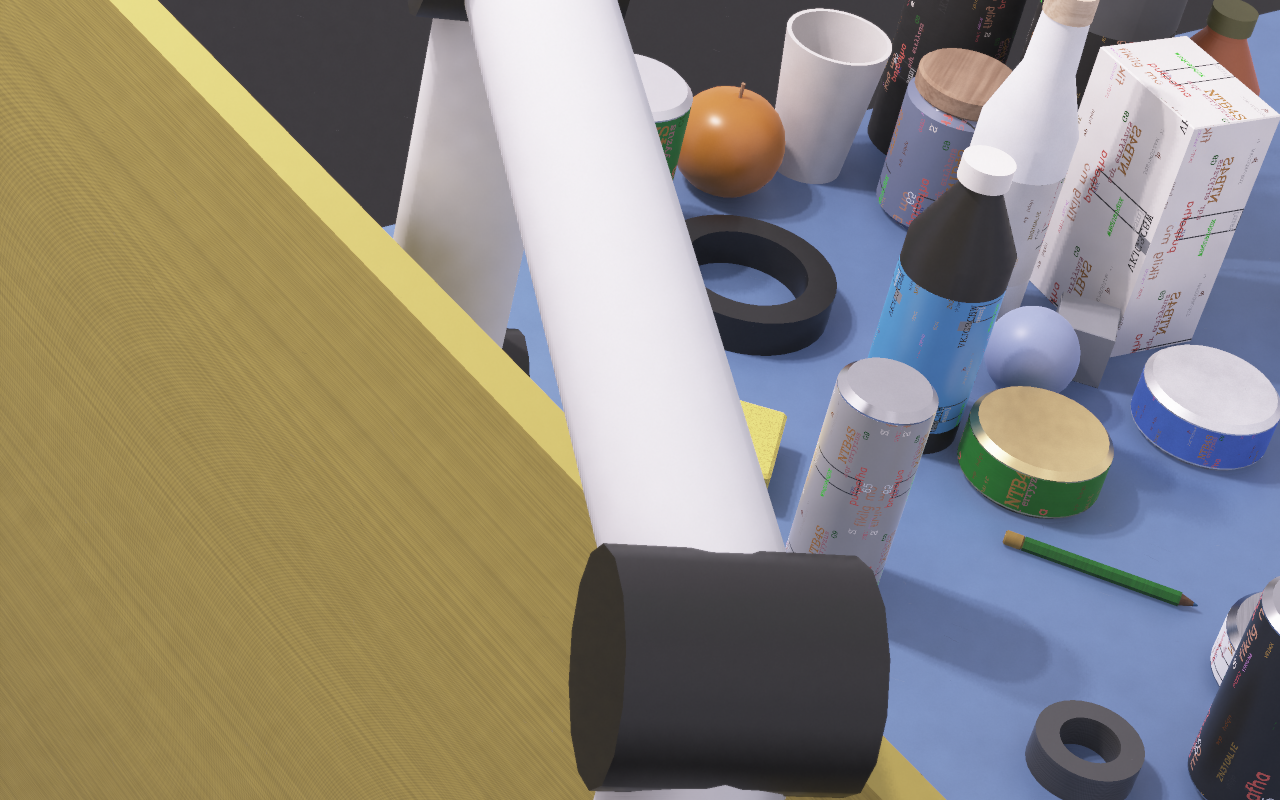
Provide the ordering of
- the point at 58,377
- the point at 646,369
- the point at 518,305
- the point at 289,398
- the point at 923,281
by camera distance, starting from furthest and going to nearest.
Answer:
1. the point at 518,305
2. the point at 923,281
3. the point at 58,377
4. the point at 289,398
5. the point at 646,369

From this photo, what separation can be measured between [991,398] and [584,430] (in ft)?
2.422

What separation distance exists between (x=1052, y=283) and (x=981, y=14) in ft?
0.596

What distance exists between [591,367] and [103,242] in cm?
45.1

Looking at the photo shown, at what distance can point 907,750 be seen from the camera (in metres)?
1.348

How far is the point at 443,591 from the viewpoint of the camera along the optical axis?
106.1 centimetres

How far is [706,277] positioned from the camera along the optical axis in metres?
1.646

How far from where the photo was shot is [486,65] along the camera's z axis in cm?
96.4

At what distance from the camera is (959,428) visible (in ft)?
5.166

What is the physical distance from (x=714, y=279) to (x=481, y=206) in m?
0.580

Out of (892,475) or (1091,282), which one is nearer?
(892,475)

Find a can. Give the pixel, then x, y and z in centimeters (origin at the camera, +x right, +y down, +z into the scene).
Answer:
[864,462], at (11.4, 3.2, 135.9)

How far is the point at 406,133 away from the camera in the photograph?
2956mm

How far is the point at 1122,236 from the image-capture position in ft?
5.353

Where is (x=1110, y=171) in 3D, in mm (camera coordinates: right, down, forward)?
(286, -139, 1631)

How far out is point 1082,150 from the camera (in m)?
1.650

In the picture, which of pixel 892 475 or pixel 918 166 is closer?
pixel 892 475

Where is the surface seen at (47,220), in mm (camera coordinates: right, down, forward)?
(-280, -85, 1270)
